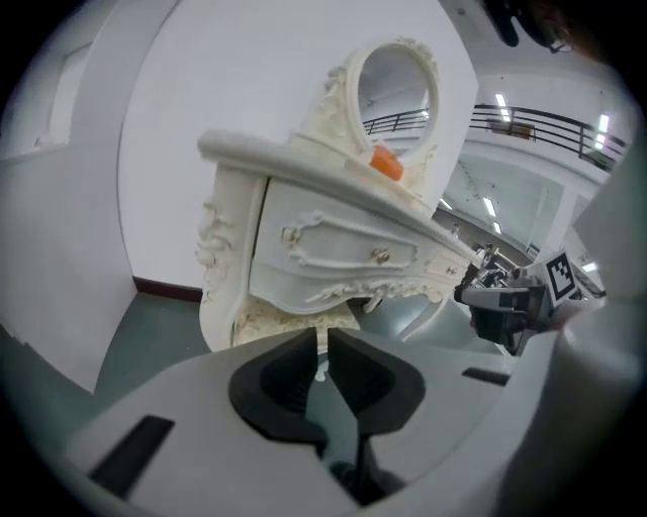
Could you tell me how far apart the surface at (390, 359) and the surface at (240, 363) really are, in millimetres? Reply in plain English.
The surface at (390, 359) and the surface at (240, 363) sit about 75 mm from each other.

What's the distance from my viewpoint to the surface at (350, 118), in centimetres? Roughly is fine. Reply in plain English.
From the lens, the surface at (350, 118) is about 45 cm away.

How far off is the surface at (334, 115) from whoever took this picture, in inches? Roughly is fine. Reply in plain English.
Along the camera's viewing axis, the surface at (334, 115) is 17 in out.

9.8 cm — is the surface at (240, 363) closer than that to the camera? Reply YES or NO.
YES

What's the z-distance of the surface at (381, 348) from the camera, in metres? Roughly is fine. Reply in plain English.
The surface at (381, 348) sits 0.07 m from the camera.

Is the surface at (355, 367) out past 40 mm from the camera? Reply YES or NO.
YES

